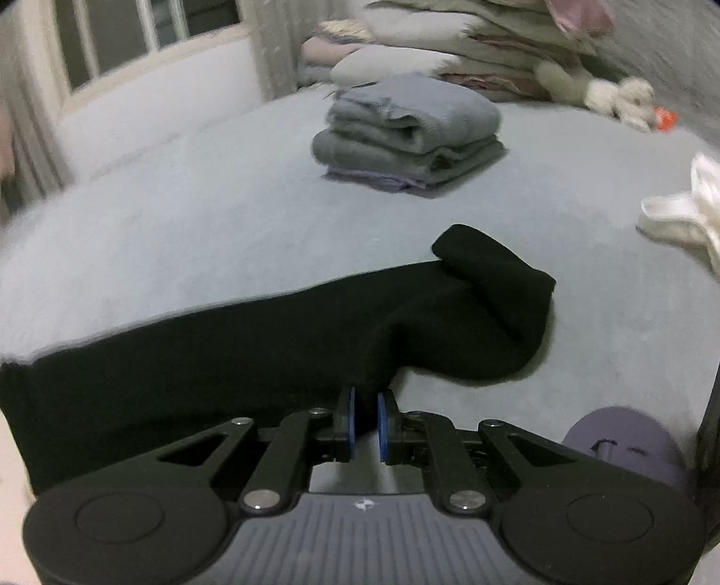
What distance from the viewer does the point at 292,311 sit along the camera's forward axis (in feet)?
0.741

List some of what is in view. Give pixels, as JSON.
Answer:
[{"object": "curtained window", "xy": [127, 40]}]

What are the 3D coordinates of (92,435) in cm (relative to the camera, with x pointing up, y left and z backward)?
(-8.4, 16.4, -15.4)

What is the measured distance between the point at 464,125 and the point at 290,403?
33.0 cm

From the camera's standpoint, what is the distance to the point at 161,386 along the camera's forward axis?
0.188 metres

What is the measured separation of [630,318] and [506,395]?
0.115 meters

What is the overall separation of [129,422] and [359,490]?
0.130 m

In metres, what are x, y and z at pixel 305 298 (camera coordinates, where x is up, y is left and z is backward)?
(-0.004, 0.036, -0.234)

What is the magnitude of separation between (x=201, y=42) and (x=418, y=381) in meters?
2.540

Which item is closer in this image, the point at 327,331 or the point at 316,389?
the point at 316,389

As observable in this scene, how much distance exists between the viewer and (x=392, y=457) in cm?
9.2

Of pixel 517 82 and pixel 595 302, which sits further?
pixel 517 82

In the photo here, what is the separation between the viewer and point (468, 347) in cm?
17.8

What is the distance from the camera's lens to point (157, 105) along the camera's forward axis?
1.783 m

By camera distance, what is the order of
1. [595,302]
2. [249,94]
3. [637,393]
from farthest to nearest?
[249,94] → [595,302] → [637,393]

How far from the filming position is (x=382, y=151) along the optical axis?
0.347m

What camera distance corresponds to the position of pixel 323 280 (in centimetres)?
25.8

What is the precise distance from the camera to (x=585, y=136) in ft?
1.566
